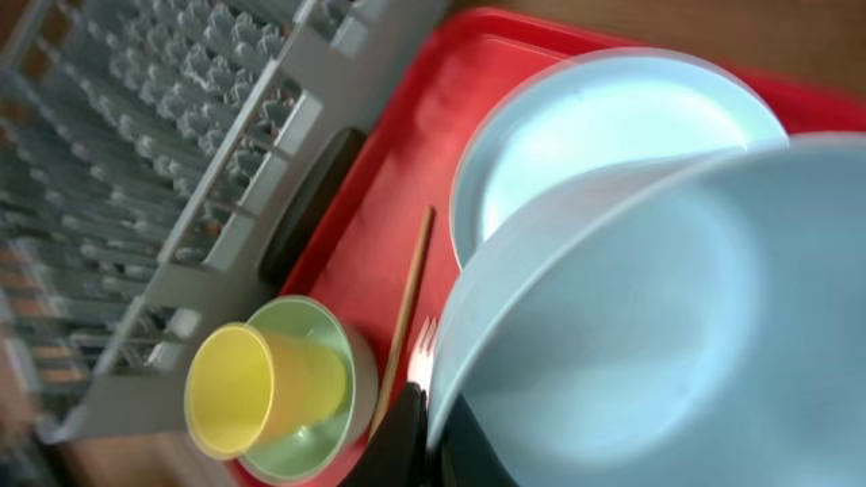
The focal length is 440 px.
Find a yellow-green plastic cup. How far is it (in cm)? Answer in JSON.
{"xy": [238, 405], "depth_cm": 28.9}
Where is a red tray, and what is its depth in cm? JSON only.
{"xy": [494, 46], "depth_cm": 32.8}
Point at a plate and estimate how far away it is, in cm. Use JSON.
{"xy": [629, 103], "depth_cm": 26.4}
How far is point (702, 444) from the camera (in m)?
0.124
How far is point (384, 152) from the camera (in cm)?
35.2
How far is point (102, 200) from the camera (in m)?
0.499
